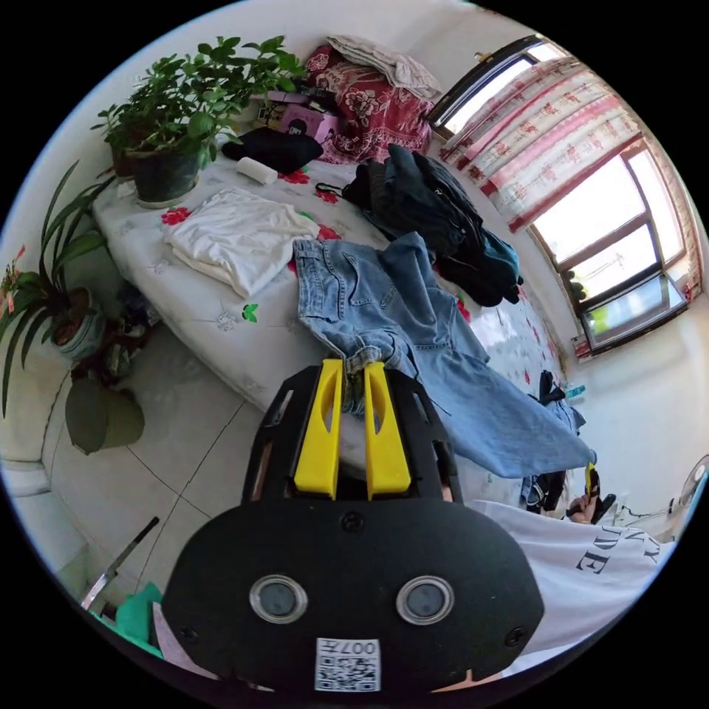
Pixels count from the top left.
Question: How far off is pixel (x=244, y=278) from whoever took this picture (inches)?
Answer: Approximately 11.6 in.

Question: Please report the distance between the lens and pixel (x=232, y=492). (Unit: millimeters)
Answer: Approximately 762 mm.

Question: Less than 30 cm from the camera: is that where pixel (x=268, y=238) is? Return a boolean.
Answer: False

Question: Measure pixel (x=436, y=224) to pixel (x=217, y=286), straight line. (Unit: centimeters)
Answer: Approximately 56.9 cm.

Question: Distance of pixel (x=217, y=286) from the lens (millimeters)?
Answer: Approximately 290 mm.

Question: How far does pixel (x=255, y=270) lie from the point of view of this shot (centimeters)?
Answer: Approximately 31.8 cm.

